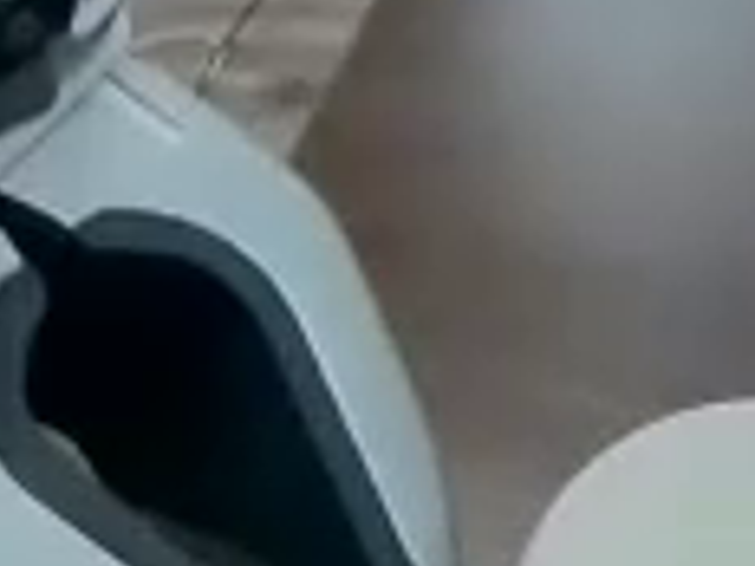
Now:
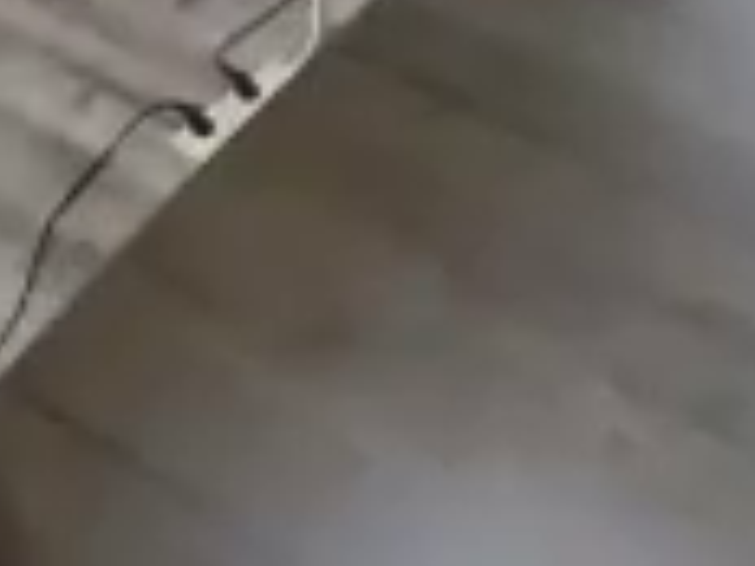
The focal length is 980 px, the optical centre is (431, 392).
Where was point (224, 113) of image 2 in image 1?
hidden
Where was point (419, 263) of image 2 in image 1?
[520, 109]
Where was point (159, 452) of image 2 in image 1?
[403, 249]
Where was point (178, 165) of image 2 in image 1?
hidden
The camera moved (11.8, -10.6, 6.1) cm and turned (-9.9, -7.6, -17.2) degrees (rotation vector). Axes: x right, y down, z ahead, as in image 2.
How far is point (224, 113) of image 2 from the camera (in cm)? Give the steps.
Match in image 1: hidden, so can't triangulate
Depth by eye ≈ 127.8 cm
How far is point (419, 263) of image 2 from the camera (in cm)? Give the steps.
Match in image 1: (520, 109)
Lens distortion: small
With the camera's turn undone = (520, 109) rotated by (9.9, 7.6, 17.2) degrees = (777, -30)
Parallax in x = 777 − 419 = 358 px
Pixels from centre = 777 − 431 = 346 px
Depth = (focal length × move right − pixels from centre × move ahead) ÷ parallax = (980 × 11.8 − 346 × 6.1) ÷ 358 = (11564 − 2110.6) ÷ 358 = 9453.4 ÷ 358 = 26.4 cm
